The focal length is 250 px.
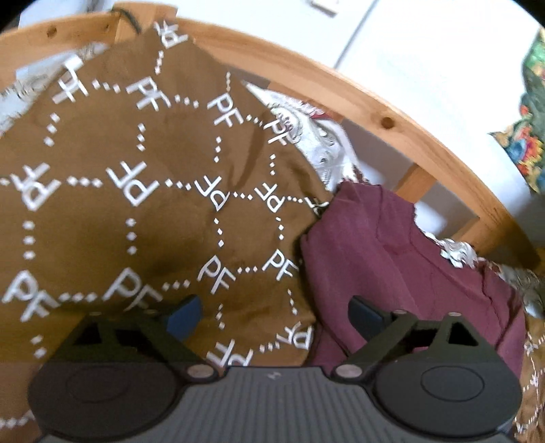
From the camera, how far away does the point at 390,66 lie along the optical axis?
306 mm

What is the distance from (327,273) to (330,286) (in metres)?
0.01

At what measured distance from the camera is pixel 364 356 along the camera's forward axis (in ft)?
0.22

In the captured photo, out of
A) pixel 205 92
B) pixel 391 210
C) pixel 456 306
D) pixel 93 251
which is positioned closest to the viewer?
pixel 93 251

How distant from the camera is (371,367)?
2.36 inches

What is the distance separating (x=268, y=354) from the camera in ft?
0.64

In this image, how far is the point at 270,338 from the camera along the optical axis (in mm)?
206

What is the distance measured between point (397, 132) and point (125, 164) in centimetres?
34.9

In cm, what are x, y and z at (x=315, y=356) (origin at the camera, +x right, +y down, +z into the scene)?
(3.6, 10.8, 20.6)

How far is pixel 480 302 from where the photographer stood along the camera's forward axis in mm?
288

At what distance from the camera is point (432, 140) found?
1.025ft

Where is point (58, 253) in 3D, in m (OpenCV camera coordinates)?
(-0.128, 0.010, 0.108)

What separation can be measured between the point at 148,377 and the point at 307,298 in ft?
0.66

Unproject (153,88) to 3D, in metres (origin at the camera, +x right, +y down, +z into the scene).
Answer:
(-0.095, -0.115, 0.156)

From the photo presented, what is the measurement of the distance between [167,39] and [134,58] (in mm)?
40

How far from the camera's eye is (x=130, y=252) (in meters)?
0.14

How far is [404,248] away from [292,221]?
6.63 inches

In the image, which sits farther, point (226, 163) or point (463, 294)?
point (463, 294)

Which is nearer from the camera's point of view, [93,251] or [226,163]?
[93,251]

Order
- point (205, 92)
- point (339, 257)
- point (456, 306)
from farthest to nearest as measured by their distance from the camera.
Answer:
point (456, 306) → point (339, 257) → point (205, 92)

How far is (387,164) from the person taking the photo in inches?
14.74

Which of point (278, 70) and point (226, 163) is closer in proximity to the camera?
point (226, 163)

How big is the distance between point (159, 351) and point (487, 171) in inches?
22.78
